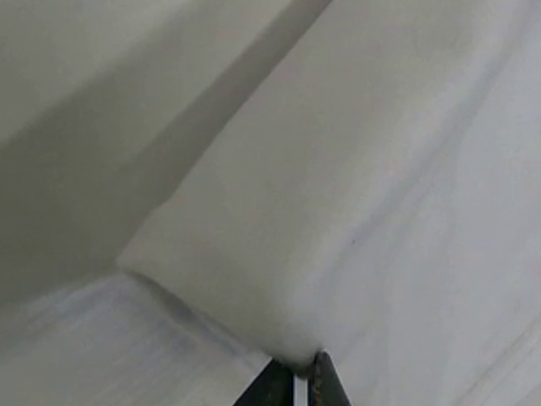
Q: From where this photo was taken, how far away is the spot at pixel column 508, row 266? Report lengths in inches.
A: It's 9.0 in away.
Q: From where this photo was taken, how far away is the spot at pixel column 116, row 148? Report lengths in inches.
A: It's 6.0 in away.
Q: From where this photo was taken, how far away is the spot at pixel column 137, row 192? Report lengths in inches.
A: It's 6.2 in away.
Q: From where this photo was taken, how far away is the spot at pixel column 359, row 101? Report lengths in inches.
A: It's 6.3 in away.
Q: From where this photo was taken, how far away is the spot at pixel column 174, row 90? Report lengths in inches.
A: It's 6.1 in away.
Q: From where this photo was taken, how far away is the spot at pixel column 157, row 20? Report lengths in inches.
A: It's 5.8 in away.
